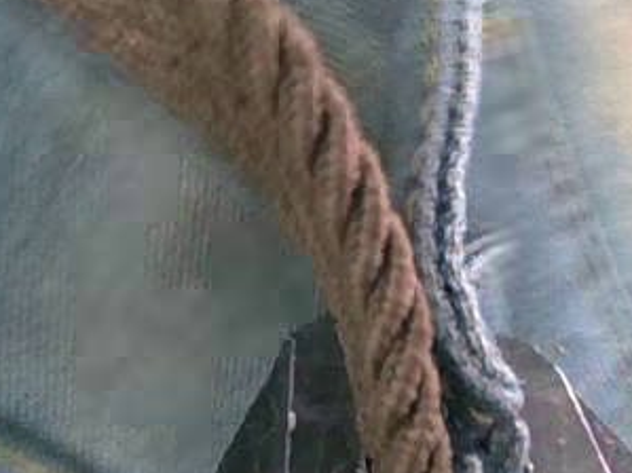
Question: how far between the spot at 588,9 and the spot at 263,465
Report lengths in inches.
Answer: 4.1 inches

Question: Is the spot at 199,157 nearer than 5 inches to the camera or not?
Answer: yep

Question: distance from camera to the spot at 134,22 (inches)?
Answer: 3.3 inches

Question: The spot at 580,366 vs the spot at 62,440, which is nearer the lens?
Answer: the spot at 62,440

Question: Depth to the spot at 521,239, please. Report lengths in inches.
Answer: 4.8 inches

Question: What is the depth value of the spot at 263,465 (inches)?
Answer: 2.6 inches

